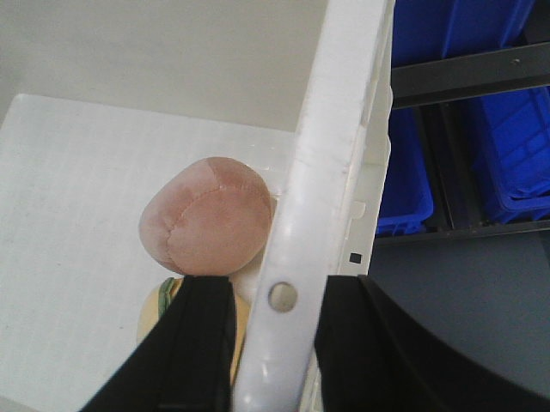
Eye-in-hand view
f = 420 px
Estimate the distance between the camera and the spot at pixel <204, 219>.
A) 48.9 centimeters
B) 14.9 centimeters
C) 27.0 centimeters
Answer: C
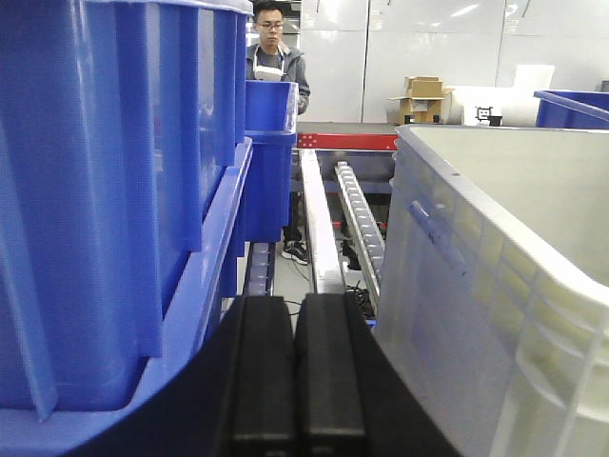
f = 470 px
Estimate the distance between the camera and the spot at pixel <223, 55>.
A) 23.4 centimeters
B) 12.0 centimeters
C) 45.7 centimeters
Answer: C
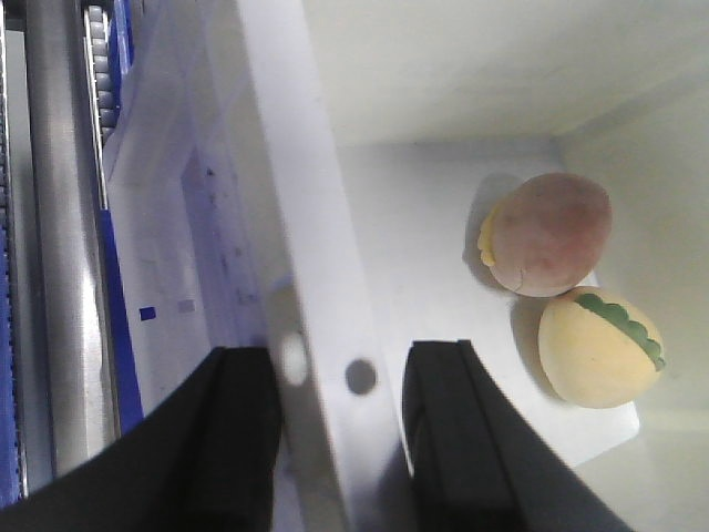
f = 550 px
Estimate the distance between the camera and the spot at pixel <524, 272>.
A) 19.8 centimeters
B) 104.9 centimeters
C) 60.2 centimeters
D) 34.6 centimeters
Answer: D
